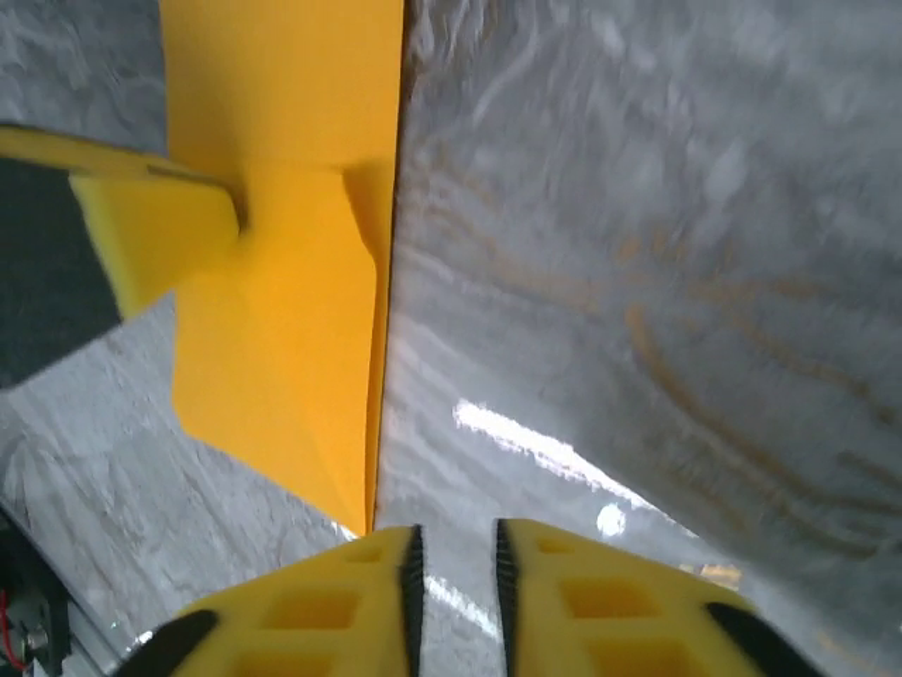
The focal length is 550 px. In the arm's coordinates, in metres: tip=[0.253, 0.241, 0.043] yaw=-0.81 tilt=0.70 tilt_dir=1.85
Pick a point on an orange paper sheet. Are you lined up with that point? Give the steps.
Orange paper sheet: pixel (283, 92)
Going straight down, the gripper lands at: (541, 488)
Gap right in the picture ≈ -0.069 m
Gap up in the picture ≈ 0.092 m
Picture right, in the arm's axes = (cos(yaw), sin(yaw)) = (cos(-0.81), sin(-0.81)) = (0.689, -0.724)
Picture up, in the arm's axes = (-sin(yaw), cos(yaw)) = (0.724, 0.689)
Move = gap right · picture right + gap up · picture up = -0.069 · (0.689, -0.724) + 0.092 · (0.724, 0.689) = (0.019, 0.113) m
Target = tip + move = (0.253, 0.241) + (0.019, 0.113) = (0.272, 0.354) m
Length of the move = √(0.019² + 0.113²) = 0.115 m
Lined up (within 0.02 m)? 0.115 ≥ 0.02, so no
